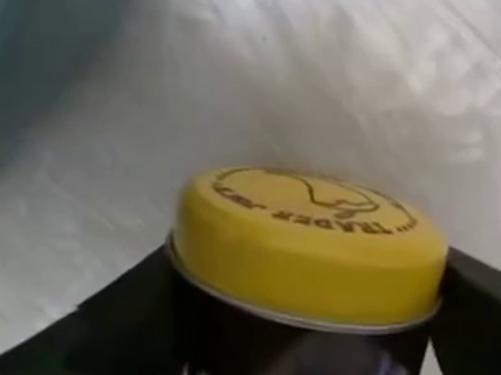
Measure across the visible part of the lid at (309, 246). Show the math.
True size ≈ 4.3 cm
Endpoints: (178, 216), (439, 276)
Size in the image = sqrt((439 - 178)^2 + (276 - 216)^2) = 268 px
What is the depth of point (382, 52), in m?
0.115
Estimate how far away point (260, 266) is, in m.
0.079
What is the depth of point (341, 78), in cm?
11.7
